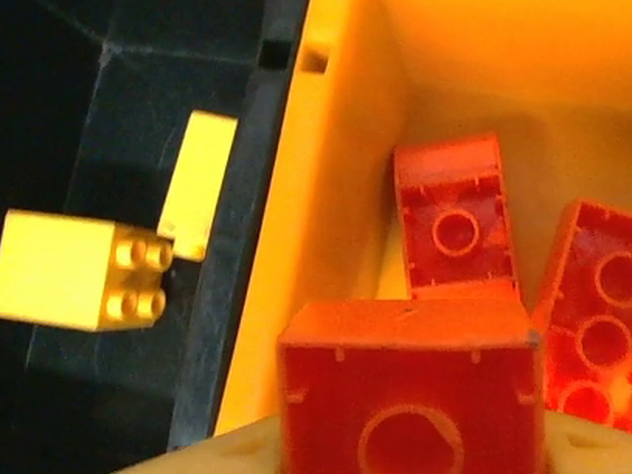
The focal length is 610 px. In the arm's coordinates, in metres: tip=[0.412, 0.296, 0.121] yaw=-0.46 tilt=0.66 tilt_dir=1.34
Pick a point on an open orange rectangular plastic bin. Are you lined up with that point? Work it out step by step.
Open orange rectangular plastic bin: pixel (604, 41)
Where the gripper would land if it went straight down: (414, 440)
Offset right in the image ~ 0.041 m
Offset up in the image ~ 0.084 m
Image right, in the arm's axes = (cos(yaw), sin(yaw)) = (cos(-0.46), sin(-0.46)) = (0.896, -0.444)
Image up, in the arm's axes = (-sin(yaw), cos(yaw)) = (0.444, 0.896)
Move = offset right * image right + offset up * image up = 0.041 * (0.896, -0.444) + 0.084 * (0.444, 0.896) = (0.074, 0.057) m
Goal = tip + move = (0.412, 0.296) + (0.074, 0.057) = (0.486, 0.353) m
Length of the move = sqrt(0.074**2 + 0.057**2) = 0.093 m
Lined up (within 0.02 m)? 0.093 >= 0.02, so no
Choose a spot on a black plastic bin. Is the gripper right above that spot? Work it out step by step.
Black plastic bin: pixel (62, 41)
Where the gripper would land if it went straight down: (414, 440)
Offset right in the image ~ -0.133 m
Offset up in the image ~ 0.116 m
Image right, in the arm's axes = (cos(yaw), sin(yaw)) = (cos(-0.46), sin(-0.46)) = (0.896, -0.444)
Image up, in the arm's axes = (-sin(yaw), cos(yaw)) = (0.444, 0.896)
Move = offset right * image right + offset up * image up = -0.133 * (0.896, -0.444) + 0.116 * (0.444, 0.896) = (-0.068, 0.163) m
Goal = tip + move = (0.412, 0.296) + (-0.068, 0.163) = (0.344, 0.459) m
Length of the move = sqrt((-0.068)**2 + 0.163**2) = 0.177 m
Lined up (within 0.02 m)? 0.177 >= 0.02, so no
